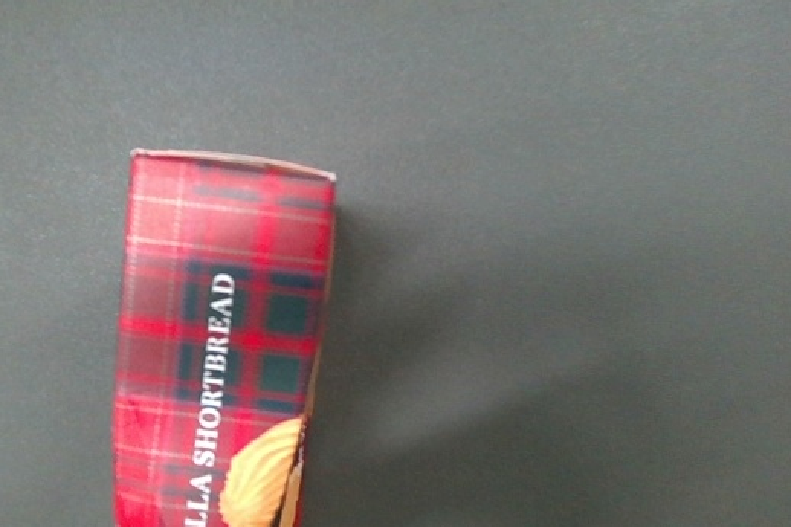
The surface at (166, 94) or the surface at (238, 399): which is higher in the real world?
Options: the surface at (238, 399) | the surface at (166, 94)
the surface at (238, 399)
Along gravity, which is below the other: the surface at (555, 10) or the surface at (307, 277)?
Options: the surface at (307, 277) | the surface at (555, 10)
the surface at (555, 10)
